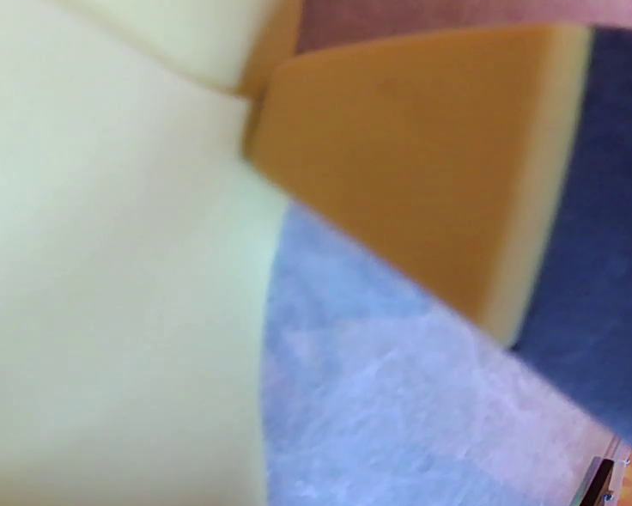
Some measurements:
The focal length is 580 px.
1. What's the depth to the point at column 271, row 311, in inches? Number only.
3.4
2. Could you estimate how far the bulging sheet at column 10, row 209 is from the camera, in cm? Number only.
5.3
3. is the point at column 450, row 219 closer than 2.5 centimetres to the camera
no
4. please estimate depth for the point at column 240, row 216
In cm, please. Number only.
7.8
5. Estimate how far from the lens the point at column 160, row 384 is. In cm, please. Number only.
7.1
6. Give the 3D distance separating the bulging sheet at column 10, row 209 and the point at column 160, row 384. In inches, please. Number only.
1.2
